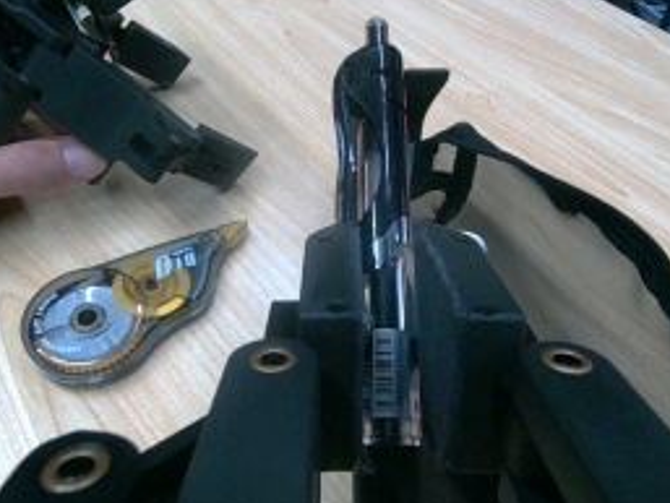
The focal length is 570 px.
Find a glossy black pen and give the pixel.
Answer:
(379, 181)

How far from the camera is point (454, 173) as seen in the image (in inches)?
10.10

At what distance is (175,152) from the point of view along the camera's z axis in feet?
0.73

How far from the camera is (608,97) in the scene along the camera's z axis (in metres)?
0.37

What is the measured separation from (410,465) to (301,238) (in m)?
0.19

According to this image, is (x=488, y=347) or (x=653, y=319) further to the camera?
(x=653, y=319)

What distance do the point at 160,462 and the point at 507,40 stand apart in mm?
407

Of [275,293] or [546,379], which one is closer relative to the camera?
[546,379]

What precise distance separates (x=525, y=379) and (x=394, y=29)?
370 millimetres

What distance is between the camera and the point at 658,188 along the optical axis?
0.32 metres

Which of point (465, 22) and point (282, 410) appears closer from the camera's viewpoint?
point (282, 410)

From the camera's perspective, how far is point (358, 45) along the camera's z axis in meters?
0.38

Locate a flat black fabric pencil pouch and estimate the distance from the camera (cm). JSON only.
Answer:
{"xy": [611, 259], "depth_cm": 19.2}

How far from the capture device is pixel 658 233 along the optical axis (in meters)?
0.29

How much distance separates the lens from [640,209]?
0.997ft

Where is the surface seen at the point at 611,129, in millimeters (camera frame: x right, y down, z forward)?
(169, -75, 347)

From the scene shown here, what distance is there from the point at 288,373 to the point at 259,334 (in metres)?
0.17

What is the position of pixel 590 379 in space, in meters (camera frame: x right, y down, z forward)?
(0.031, 0.015, 0.069)

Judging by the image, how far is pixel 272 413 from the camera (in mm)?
63
